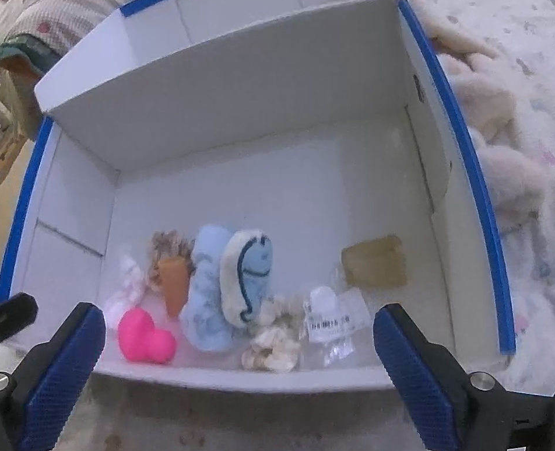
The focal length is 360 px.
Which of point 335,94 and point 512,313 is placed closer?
point 512,313

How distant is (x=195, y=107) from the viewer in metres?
0.303

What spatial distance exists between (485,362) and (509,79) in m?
0.307

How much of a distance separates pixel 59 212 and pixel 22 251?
60 mm

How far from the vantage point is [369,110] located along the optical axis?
30.6 centimetres

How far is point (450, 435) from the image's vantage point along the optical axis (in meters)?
0.061

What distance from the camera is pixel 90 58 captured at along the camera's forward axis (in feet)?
1.183

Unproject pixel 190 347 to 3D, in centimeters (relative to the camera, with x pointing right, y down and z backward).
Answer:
(-6.9, 10.1, -27.7)

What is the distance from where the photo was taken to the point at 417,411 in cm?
7.9

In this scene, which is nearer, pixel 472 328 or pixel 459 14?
pixel 472 328

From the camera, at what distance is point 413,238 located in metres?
0.260

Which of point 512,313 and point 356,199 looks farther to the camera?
point 356,199

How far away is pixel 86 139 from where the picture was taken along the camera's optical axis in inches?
13.01

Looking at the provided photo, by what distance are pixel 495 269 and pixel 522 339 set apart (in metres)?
0.131

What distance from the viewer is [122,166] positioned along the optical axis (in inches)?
14.98

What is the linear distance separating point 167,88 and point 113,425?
11.66 inches

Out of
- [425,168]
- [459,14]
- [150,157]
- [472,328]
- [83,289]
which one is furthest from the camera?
[459,14]

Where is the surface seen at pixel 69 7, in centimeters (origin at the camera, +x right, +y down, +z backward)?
(-37.4, -40.0, -48.6)

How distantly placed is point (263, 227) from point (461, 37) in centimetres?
30.1

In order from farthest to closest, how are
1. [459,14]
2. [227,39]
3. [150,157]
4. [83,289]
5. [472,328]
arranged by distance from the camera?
[459,14]
[150,157]
[83,289]
[227,39]
[472,328]

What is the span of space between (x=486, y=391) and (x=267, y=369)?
0.177m

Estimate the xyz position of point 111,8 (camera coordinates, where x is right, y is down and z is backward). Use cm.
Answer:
(-33.9, -45.6, -59.3)

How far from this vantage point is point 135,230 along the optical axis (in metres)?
0.350
